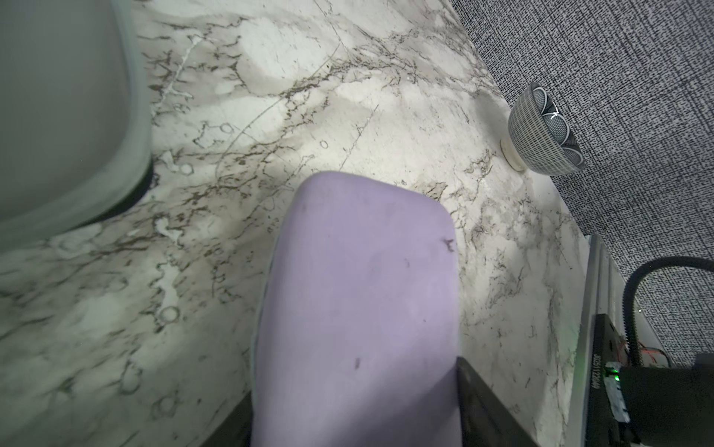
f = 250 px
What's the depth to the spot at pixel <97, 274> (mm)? It's 78 millimeters away.
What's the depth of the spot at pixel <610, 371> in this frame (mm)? Somewhere near 234 millimeters.
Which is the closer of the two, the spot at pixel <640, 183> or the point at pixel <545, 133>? I'd say the point at pixel <545, 133>.
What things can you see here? I can see a rounded block-like object between dark gripper fingers, a pale container, a small patterned cup holding some items, and a dark device with a cable, all on a marbled surface.
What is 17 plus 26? 43
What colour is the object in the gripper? It is a pale purple, like lavender.
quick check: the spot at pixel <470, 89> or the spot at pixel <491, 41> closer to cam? The nearer one is the spot at pixel <470, 89>.
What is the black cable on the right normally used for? Carrying power or signals
